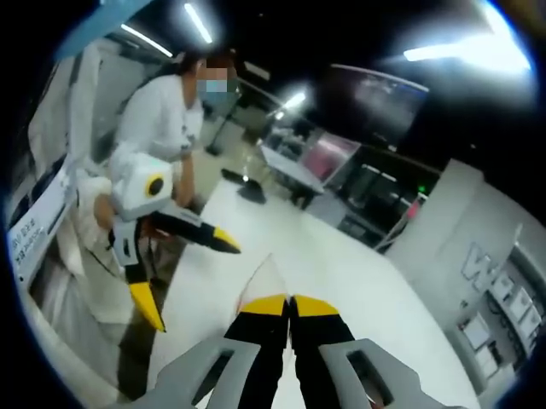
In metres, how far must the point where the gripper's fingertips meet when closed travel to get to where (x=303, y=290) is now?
0.239

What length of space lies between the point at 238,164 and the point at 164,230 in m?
3.558

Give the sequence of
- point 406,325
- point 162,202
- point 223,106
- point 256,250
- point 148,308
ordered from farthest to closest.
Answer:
point 223,106, point 406,325, point 256,250, point 162,202, point 148,308

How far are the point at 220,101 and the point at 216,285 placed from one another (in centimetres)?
390.7

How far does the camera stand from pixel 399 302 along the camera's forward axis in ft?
1.870

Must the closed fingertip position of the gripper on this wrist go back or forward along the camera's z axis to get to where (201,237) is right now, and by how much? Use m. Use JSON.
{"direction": "forward", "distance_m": 0.108}

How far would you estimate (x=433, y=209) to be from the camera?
2.049 m

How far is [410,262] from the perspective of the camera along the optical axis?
209.6 centimetres

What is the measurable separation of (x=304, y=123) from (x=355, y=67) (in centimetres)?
323.7

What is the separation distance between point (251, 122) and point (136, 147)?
367.7 cm

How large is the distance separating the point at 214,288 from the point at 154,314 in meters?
0.119

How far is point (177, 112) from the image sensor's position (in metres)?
0.417

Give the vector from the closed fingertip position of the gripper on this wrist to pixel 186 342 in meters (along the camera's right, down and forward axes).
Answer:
(-0.116, 0.087, 0.011)

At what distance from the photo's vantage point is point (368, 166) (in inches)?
142.38

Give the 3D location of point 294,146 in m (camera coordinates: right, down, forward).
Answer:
(0.252, -1.428, 3.797)

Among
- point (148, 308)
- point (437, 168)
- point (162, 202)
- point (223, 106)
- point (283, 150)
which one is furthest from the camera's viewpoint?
point (283, 150)

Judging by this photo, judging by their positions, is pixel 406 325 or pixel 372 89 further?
pixel 372 89

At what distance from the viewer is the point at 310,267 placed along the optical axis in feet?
1.433

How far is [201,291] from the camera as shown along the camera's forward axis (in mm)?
211

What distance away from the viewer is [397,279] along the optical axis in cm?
83.8

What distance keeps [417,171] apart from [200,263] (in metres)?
3.762

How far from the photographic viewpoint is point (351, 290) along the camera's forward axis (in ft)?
1.468

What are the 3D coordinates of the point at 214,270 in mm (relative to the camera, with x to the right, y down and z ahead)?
(-106, 90, 258)

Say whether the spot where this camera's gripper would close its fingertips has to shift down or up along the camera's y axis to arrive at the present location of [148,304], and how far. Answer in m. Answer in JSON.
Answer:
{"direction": "down", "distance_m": 0.028}

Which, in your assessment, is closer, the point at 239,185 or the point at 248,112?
the point at 239,185

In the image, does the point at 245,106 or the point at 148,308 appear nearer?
the point at 148,308

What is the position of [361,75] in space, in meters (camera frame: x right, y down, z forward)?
(0.374, -0.658, 0.629)
